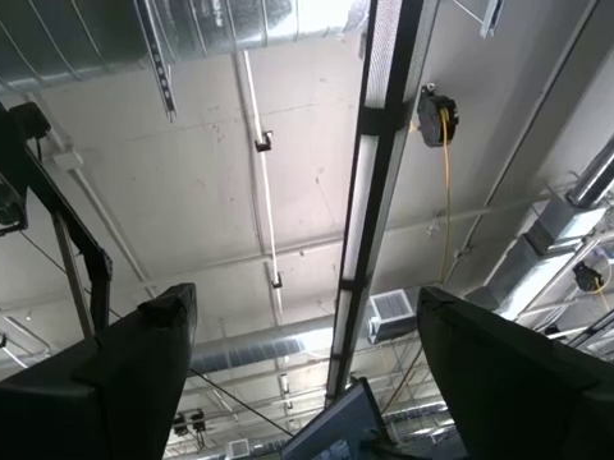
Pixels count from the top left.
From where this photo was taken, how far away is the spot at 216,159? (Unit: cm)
249.3 cm
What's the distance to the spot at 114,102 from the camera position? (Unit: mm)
2055 mm
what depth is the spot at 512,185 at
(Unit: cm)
339.7 cm
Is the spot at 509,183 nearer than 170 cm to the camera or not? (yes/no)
No
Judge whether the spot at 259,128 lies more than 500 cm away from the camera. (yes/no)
No
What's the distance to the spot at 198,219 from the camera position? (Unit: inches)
112.0 in
